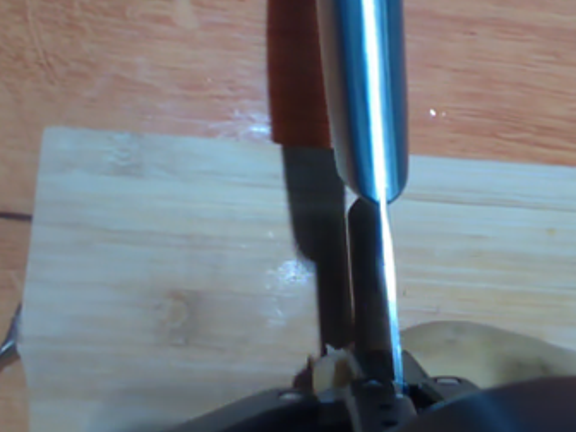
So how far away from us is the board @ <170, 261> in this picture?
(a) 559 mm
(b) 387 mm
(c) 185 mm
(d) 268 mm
d
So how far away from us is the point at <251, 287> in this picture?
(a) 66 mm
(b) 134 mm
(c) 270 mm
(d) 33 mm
c
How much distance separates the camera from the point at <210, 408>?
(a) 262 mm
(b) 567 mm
a
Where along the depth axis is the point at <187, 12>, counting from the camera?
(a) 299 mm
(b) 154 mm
a
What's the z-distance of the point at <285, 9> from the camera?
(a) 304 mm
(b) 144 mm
a
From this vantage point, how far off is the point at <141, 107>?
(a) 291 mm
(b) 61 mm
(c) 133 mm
a
